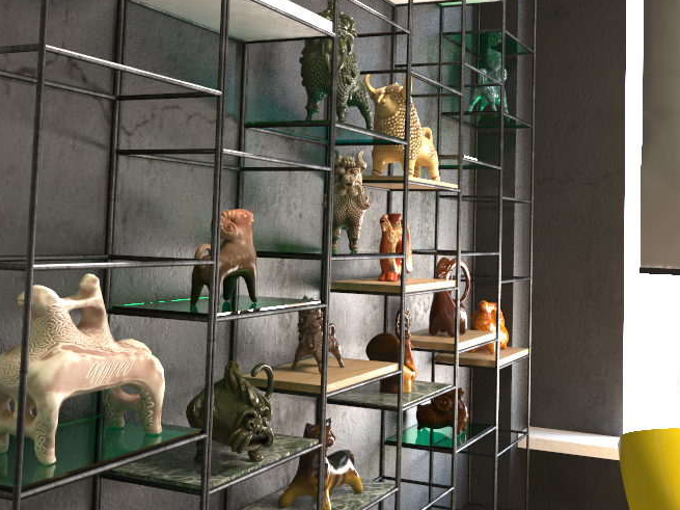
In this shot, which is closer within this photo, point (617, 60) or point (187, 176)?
point (187, 176)

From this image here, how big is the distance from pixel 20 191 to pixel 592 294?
312 centimetres

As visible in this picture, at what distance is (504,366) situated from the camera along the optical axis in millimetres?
3716

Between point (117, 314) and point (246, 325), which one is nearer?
point (117, 314)

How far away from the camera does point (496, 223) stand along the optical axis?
417cm

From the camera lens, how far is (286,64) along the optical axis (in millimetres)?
2591

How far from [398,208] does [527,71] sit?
1.33 meters

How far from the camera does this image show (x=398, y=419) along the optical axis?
2.74 metres

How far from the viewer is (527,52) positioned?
405 cm

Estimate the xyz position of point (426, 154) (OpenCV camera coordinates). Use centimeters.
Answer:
(29, -34, 305)

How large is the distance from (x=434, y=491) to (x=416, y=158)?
1.50m

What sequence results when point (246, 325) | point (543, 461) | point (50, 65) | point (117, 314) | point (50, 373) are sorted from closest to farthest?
point (50, 373), point (50, 65), point (117, 314), point (246, 325), point (543, 461)

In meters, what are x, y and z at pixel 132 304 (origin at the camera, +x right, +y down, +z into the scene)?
(-0.45, 0.11, 2.01)

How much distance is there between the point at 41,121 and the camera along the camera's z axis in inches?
54.8

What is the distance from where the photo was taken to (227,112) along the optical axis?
234 cm

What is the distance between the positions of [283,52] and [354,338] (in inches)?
39.6

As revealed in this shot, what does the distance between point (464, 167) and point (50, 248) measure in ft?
7.15

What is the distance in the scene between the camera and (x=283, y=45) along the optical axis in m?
2.58

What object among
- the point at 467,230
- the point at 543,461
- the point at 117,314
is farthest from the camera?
the point at 543,461

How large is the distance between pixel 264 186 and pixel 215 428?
774 mm

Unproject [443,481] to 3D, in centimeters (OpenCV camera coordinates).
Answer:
(43, 93, 392)

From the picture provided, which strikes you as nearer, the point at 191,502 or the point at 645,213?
the point at 191,502

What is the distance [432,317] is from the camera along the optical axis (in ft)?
11.2
